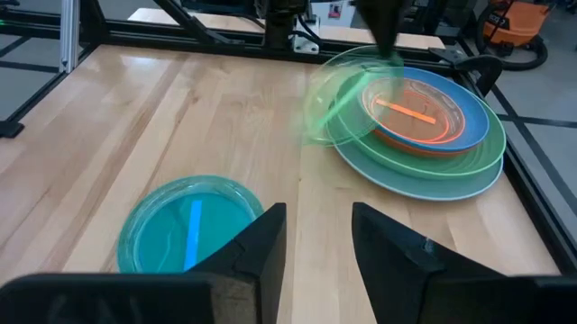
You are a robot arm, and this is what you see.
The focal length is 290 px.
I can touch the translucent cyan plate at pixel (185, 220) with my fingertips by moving 0.13 m to the left, 0.12 m down and 0.20 m forward.
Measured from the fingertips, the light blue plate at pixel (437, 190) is 0.31 m away.
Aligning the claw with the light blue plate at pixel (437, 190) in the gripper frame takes 0.18 m to the right and 0.10 m down.
